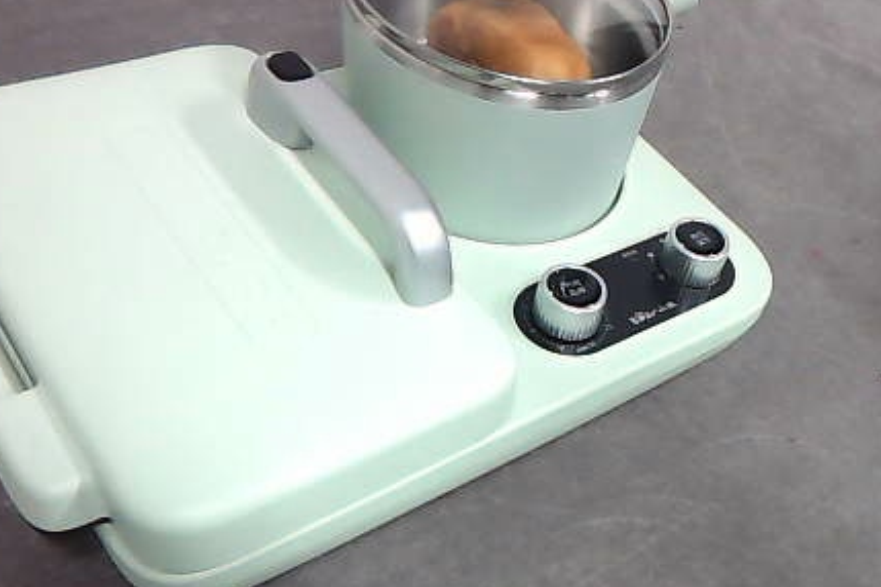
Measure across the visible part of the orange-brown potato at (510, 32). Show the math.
Real size: about 7.7 cm
Endpoints: (433, 20), (579, 44)
Size in pixels = sqrt((579 - 433)^2 + (44 - 20)^2) = 148 px
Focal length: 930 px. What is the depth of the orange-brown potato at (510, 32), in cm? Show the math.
Distance from the camera = focal length * real size / size in pixels = 930 * 7.7 / 148 = 48.4 cm
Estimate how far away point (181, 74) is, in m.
0.443
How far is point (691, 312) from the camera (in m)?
0.468
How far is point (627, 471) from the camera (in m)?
0.472
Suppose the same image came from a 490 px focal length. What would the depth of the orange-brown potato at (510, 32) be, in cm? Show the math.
Distance from the camera = focal length * real size / size in pixels = 490 * 7.7 / 148 = 25.5 cm
